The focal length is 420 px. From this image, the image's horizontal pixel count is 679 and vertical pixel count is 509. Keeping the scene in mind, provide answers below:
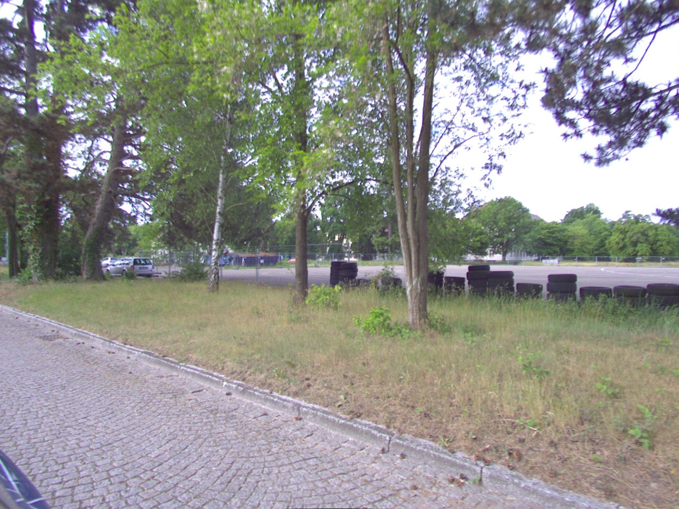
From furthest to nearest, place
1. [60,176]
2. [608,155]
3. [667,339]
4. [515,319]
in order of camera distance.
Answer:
[60,176] → [515,319] → [608,155] → [667,339]

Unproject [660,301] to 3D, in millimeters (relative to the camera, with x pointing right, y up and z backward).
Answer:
(6674, -948, -8859)

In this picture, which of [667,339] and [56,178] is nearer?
[667,339]

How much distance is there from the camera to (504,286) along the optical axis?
35.3 ft

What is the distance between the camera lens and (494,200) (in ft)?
21.9

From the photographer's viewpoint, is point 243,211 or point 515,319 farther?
point 243,211

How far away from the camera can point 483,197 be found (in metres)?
6.61

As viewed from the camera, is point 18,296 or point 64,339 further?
point 18,296

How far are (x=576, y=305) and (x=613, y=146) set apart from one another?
11.3ft

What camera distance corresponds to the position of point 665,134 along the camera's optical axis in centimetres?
726

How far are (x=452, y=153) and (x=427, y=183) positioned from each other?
0.75 metres

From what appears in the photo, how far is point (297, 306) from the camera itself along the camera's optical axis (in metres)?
9.44

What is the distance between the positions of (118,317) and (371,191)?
6202 millimetres

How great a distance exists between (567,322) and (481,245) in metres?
4.16

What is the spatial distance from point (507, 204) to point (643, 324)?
365 cm

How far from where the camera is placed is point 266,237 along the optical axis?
81.1 ft

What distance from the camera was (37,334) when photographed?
8.89 metres

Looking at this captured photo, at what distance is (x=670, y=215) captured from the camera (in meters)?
7.48

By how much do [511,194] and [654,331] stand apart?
10.9ft

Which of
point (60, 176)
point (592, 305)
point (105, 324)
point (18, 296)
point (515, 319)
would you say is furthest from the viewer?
point (60, 176)

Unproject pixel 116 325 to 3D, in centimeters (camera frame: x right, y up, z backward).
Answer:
(-444, -138, -839)

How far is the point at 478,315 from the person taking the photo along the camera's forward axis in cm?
838

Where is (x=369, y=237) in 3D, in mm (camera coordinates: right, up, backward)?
(765, 421, -10603)
